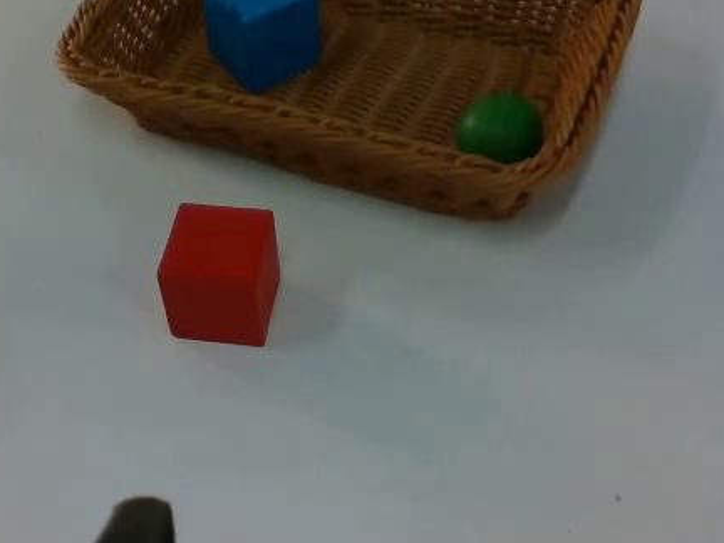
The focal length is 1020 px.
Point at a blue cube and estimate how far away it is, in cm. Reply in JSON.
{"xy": [262, 9], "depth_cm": 56.7}
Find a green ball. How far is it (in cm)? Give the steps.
Position in the image: (500, 129)
Edge pixels: (458, 128), (542, 128)
Size in the image = 542 − 458 = 84 px
True size ≈ 4.0 cm
Depth = focal length × true size ÷ size in the image = 1020 × 4.0 ÷ 84 = 48.6 cm
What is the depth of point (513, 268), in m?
0.515
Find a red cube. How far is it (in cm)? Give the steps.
Position in the image: (217, 274)
Edge pixels: (212, 341), (225, 206)
Size in the image = √((225 − 212)² + (341 − 206)²) = 136 px
True size ≈ 6.6 cm
Depth = focal length × true size ÷ size in the image = 1020 × 6.6 ÷ 136 = 49.5 cm
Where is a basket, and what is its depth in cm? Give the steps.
Position in the image: (441, 17)
Edge pixels: (80, 5), (605, 97)
Size in the image = √((605 − 80)² + (97 − 5)²) = 533 px
True size ≈ 29.8 cm
Depth = focal length × true size ÷ size in the image = 1020 × 29.8 ÷ 533 = 57.0 cm
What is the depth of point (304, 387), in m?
0.481
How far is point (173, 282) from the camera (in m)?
0.471
